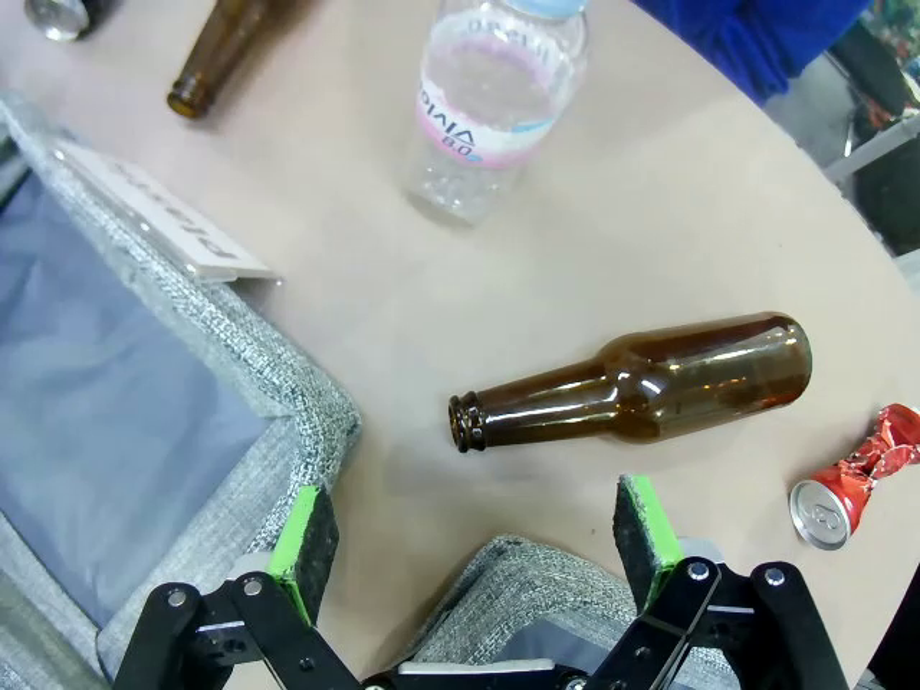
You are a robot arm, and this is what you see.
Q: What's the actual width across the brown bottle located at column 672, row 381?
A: It measures about 4.9 cm.
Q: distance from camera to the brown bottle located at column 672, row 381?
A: Depth: 22.1 cm.
